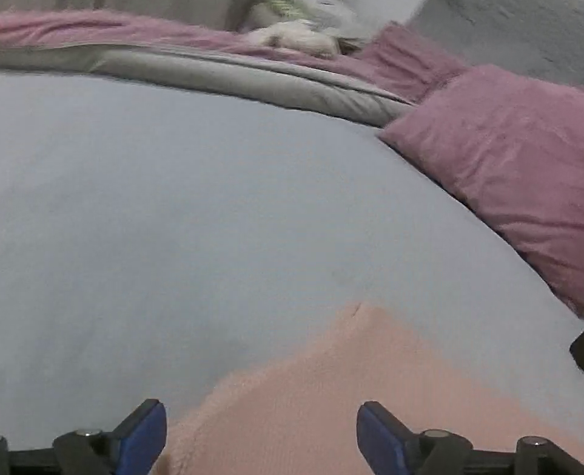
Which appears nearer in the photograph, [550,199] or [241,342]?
[241,342]

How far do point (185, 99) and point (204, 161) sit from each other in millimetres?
324

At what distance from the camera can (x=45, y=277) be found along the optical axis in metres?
0.330

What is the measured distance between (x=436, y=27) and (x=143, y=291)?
5.055 ft

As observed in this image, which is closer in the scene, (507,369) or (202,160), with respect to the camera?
(507,369)

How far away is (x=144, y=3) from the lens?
2.099 m

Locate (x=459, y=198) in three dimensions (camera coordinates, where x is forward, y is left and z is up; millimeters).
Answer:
(838, -324, 81)

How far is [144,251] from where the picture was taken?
404 millimetres

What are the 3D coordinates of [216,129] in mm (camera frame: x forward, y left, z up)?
(769, 128, 190)

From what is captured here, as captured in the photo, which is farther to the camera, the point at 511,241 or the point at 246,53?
the point at 246,53

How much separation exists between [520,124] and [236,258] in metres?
0.643

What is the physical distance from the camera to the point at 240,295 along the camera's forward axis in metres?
0.389

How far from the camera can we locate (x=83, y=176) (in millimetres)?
498

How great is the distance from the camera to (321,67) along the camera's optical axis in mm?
1102

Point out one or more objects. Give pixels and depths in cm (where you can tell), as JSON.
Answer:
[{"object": "pink garment", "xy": [336, 430]}, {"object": "mauve pillow", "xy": [543, 174], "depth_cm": 69.5}, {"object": "pale blue bed", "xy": [45, 223], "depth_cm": 39.8}]

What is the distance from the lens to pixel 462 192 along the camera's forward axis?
825mm

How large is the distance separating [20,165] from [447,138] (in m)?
0.773

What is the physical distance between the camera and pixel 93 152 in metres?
0.567
